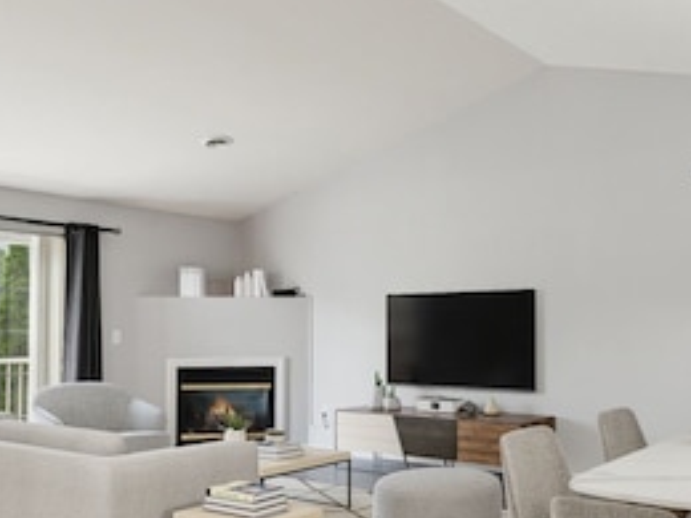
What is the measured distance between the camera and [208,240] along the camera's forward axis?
8679 millimetres

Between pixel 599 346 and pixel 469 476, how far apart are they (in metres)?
2.16

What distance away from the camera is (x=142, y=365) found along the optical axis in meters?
7.91

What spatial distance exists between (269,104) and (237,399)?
2.95 metres

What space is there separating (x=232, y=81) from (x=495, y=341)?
8.81 feet

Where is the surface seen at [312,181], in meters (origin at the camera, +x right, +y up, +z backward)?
(-0.25, 0.69, -7.96)

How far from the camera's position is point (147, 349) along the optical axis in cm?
789

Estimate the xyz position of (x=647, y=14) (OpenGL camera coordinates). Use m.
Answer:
(1.55, 1.26, -4.10)

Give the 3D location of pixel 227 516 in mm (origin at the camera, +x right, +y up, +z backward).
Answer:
(-448, -1025, -3347)

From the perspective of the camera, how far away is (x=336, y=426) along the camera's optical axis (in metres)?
7.16

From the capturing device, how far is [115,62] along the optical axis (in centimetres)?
530

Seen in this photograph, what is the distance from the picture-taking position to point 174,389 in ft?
25.4

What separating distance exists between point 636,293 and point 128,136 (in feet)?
12.5

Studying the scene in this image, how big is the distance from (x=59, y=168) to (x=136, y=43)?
7.14 feet

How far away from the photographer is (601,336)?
5840mm

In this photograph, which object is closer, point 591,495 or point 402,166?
point 591,495

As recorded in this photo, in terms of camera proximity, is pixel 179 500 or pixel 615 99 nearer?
pixel 179 500

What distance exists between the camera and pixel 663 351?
5.47 metres

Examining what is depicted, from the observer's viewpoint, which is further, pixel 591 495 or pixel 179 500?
pixel 179 500

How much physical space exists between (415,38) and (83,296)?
150 inches

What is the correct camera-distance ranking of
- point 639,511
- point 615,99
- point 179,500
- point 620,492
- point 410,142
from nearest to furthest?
point 639,511
point 620,492
point 179,500
point 615,99
point 410,142

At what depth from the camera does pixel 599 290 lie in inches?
231

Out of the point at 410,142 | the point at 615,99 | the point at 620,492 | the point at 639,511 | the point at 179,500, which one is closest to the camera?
the point at 639,511
